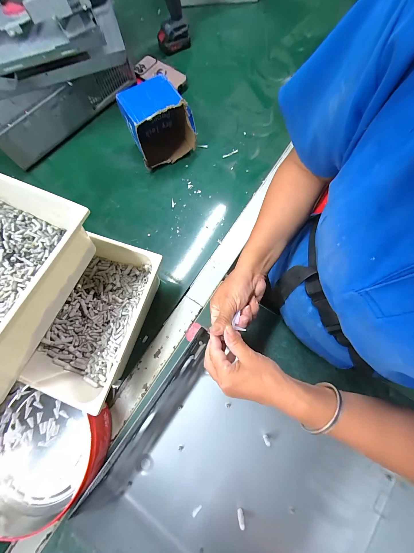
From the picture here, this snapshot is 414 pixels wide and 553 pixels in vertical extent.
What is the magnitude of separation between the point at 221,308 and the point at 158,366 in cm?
24.0

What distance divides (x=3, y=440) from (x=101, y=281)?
1.132 feet

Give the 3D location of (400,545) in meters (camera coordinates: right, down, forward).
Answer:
(0.297, 0.412, 0.352)

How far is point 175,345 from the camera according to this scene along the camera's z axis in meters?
0.480

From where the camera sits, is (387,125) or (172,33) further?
(172,33)

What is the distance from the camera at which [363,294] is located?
21.3 cm

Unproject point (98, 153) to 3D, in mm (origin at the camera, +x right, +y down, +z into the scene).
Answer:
(-280, -317, 592)

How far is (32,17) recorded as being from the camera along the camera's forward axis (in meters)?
0.455

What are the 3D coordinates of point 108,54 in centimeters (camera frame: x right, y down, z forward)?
(-21.2, -47.9, 49.4)

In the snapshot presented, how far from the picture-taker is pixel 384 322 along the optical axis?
20.4cm

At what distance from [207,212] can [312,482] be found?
58.0cm

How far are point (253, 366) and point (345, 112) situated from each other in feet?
0.901

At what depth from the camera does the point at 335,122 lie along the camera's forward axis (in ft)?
0.772

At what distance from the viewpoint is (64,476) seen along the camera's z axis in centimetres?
40.8

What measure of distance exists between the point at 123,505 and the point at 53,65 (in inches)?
33.58

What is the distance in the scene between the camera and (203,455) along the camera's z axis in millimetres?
423

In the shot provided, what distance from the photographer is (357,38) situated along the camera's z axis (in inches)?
7.76

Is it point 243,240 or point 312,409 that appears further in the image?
point 243,240

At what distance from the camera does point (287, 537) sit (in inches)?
15.05

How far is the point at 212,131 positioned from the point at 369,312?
589mm

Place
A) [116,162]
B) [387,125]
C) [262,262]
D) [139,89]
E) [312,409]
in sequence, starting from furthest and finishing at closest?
[116,162] → [139,89] → [262,262] → [312,409] → [387,125]

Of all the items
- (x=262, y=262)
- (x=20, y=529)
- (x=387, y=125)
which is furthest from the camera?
(x=20, y=529)

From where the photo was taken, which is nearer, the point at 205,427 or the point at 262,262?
the point at 262,262
